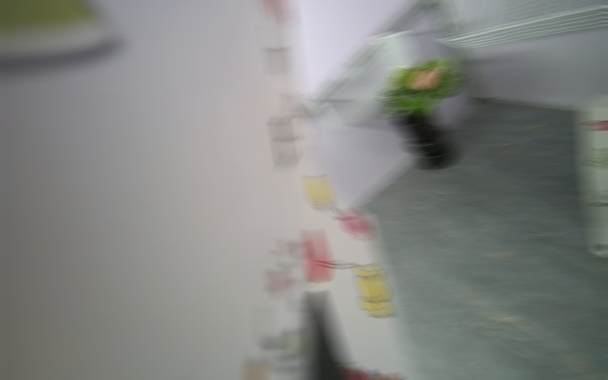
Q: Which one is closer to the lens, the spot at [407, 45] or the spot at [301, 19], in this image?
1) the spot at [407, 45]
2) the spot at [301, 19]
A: 1
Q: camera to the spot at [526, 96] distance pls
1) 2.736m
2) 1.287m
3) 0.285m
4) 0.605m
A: 4
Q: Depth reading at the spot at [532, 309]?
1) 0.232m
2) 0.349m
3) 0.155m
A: 2
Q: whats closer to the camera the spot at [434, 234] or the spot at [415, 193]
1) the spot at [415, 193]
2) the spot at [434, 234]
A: 2
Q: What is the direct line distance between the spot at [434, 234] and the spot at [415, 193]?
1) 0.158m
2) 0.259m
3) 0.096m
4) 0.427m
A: 1
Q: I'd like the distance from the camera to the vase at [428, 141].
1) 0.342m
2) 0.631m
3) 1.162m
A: 2
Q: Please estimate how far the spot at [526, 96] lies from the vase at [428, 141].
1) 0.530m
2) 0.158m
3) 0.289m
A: 3
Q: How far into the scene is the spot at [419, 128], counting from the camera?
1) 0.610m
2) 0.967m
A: 1
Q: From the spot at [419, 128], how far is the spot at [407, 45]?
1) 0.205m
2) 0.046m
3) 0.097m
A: 1
